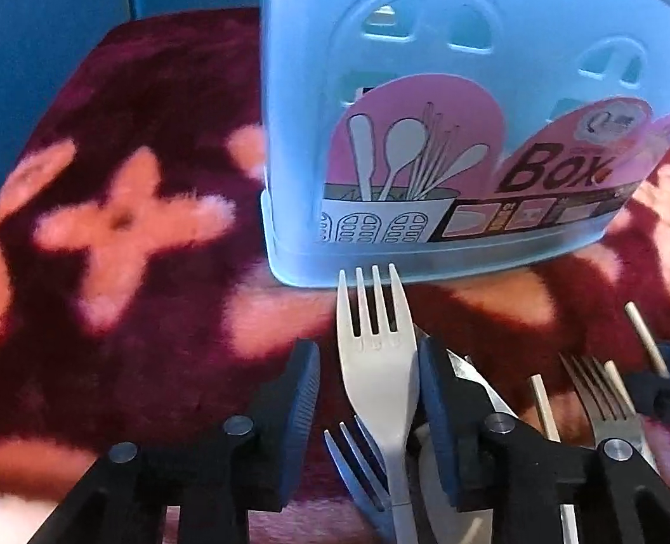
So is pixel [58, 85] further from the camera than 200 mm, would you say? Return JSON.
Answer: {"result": true}
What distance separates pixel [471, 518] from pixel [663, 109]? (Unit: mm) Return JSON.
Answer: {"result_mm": 156}
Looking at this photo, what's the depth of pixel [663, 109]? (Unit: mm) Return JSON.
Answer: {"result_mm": 97}
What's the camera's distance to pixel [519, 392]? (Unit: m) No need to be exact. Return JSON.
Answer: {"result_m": 0.13}
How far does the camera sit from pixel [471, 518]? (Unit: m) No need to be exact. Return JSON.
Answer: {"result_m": 0.09}
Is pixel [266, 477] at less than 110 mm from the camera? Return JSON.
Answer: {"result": true}
